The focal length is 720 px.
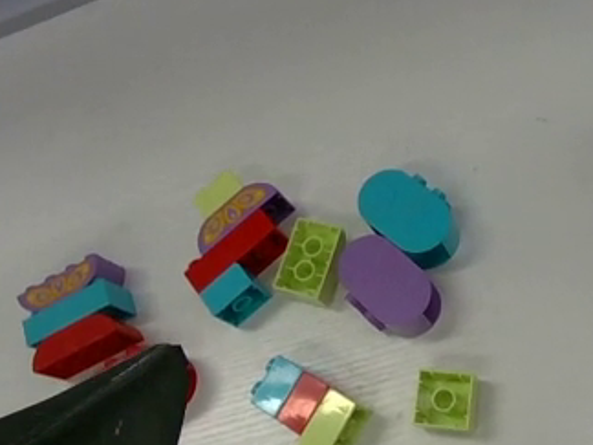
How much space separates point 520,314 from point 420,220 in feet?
0.262

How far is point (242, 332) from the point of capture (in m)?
0.468

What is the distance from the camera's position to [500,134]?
0.452m

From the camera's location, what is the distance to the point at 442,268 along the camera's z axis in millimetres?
433

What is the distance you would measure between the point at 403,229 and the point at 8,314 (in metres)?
0.302

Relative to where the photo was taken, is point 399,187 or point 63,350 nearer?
point 399,187

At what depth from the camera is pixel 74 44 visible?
624 millimetres

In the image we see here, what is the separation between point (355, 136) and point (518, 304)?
0.531 ft

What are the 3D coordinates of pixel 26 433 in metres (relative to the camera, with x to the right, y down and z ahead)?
(-0.036, 0.028, 0.101)

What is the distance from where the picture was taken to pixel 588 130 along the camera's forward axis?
0.430 meters

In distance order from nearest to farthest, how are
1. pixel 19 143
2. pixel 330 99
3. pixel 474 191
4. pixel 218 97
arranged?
pixel 474 191 → pixel 330 99 → pixel 218 97 → pixel 19 143

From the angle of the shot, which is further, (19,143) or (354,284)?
(19,143)

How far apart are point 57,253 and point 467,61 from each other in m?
0.322

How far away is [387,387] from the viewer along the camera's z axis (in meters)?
0.419

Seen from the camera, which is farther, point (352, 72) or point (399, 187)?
point (352, 72)

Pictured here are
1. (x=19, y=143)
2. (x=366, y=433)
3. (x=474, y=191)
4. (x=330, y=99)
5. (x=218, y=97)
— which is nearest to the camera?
(x=366, y=433)

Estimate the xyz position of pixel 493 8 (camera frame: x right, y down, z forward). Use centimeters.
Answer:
(13.5, -14.7, 48.9)

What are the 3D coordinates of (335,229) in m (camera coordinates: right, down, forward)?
(0.025, 0.005, 0.448)

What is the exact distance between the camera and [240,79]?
0.546m

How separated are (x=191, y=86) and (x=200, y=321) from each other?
7.23 inches

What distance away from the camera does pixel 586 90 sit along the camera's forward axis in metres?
0.440

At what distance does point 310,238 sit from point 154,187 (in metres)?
0.144

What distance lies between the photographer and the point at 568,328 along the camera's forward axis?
39.1 centimetres
